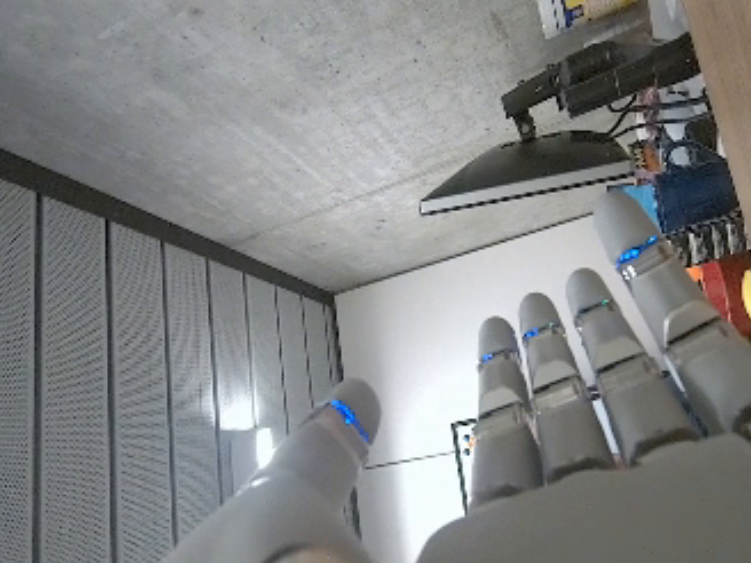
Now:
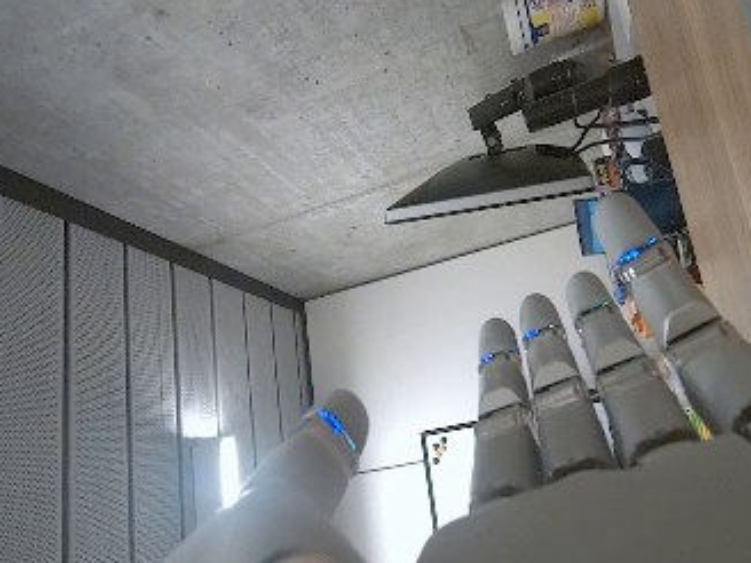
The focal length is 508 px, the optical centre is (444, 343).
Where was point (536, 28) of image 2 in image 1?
[571, 10]
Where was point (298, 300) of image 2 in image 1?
[328, 294]
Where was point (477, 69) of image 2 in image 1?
[508, 56]
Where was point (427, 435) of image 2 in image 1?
[457, 426]
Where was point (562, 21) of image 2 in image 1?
[597, 2]
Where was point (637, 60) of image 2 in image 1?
[685, 38]
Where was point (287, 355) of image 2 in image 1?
[318, 348]
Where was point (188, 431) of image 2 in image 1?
[226, 423]
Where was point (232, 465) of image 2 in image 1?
[268, 456]
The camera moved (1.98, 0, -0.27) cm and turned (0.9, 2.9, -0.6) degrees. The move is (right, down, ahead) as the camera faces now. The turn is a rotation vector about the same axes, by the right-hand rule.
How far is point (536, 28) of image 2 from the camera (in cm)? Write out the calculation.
Match in image 1: (571, 10)
Lens distortion: small, but non-square pixels can throw off triangulation
Estimated depth ≈ 110.9 cm
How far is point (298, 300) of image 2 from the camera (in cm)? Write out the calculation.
Match in image 1: (328, 294)
Lens distortion: small
Corrected for the turn = (328, 294) rotated by (-0.9, -2.9, 0.6) degrees = (301, 300)
Shift in x = 301 - 298 = 3 px, too small to triangulate
Estimated depth ≈ 263.6 cm
